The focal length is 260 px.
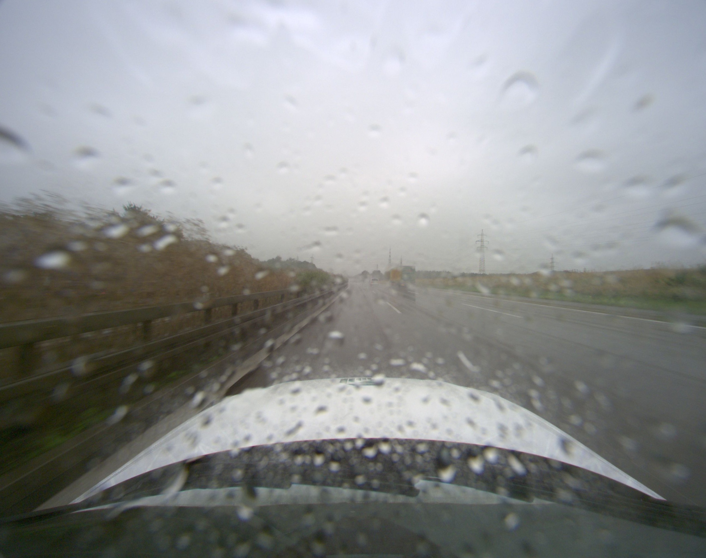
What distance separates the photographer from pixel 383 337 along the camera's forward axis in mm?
6809

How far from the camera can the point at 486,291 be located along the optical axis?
29.4m

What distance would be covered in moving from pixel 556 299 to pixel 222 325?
21.8m

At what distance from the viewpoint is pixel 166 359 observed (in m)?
3.97

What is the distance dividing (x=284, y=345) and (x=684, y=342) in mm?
9008

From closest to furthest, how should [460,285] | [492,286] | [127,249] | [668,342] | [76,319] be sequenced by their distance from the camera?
[76,319]
[127,249]
[668,342]
[492,286]
[460,285]

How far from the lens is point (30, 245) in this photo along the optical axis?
3.14 meters

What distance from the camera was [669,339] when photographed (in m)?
6.13

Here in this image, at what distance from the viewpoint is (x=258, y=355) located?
17.5ft

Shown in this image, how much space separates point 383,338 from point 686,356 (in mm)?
5696

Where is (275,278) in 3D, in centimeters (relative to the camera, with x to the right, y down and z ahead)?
(-302, 4, 966)

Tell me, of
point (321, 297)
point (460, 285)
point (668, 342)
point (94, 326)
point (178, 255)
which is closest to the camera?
point (94, 326)

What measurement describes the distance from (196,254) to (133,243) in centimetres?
120

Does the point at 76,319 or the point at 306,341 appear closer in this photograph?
the point at 76,319

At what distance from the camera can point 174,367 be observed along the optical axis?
400 centimetres

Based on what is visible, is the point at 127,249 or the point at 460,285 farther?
the point at 460,285

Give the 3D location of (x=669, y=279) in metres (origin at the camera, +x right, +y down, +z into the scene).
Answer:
(18.26, 0.13, 15.51)

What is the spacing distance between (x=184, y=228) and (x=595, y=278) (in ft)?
93.6

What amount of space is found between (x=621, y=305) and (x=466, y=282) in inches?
1133

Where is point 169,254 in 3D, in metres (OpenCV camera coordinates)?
(-3.24, -0.40, 4.54)

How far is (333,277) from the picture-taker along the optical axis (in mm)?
25057

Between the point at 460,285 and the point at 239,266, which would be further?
the point at 460,285

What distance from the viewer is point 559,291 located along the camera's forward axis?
73.6 ft
